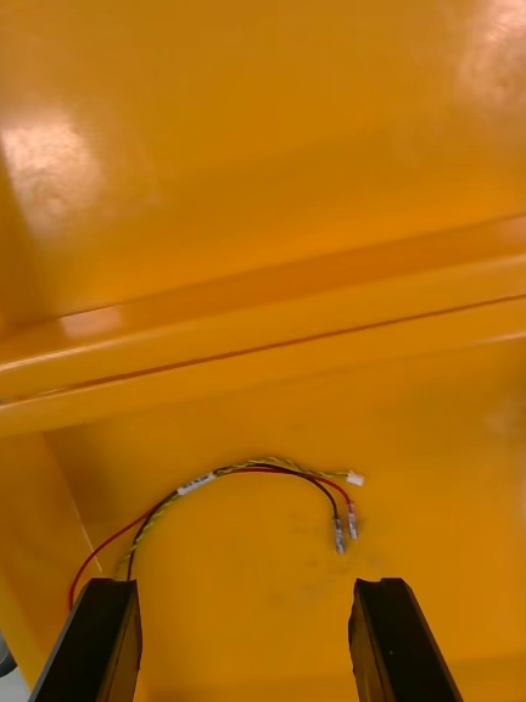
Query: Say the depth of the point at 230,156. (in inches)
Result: 8.7
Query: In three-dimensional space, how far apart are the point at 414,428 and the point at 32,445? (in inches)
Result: 8.1
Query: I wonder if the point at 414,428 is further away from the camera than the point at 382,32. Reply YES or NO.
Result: YES
